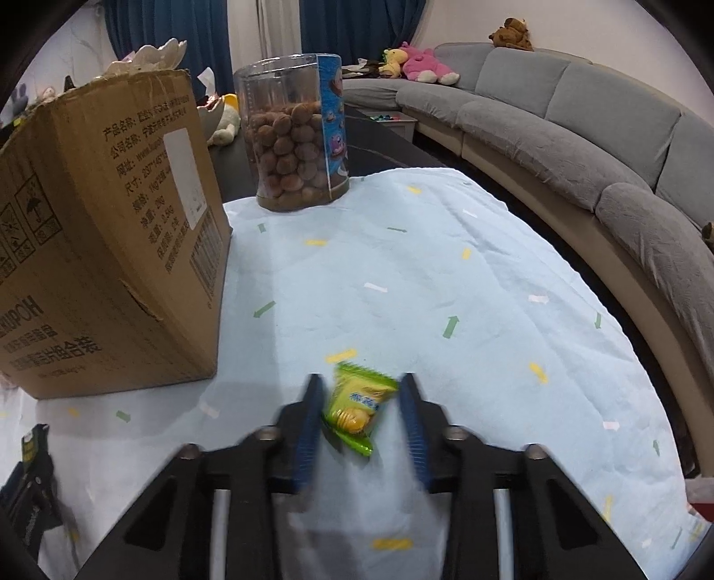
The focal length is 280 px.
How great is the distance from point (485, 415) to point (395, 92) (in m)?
1.82

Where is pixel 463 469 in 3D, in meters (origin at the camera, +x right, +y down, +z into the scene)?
(0.028, 0.044, 0.062)

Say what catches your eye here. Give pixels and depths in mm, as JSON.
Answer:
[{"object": "small snack packet", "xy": [357, 408], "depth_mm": 106}, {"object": "tablecloth", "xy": [446, 276], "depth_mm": 170}]

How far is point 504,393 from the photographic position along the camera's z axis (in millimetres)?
118

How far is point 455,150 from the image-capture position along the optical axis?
1.05 metres

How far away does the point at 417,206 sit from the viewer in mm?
225

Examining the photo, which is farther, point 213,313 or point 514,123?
point 514,123

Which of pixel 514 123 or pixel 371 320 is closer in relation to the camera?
pixel 371 320

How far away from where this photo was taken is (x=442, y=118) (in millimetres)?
978

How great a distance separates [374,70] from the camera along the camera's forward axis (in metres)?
1.46

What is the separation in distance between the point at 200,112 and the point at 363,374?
0.38 meters

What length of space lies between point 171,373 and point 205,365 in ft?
0.07

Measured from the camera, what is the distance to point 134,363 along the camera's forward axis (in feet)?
0.33

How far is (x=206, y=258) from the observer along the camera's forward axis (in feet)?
0.48

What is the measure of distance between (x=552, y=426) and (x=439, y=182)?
241 mm

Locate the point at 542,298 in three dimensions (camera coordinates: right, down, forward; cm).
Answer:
(12.0, -0.6, 15.4)

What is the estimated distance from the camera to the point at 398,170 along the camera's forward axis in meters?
0.28
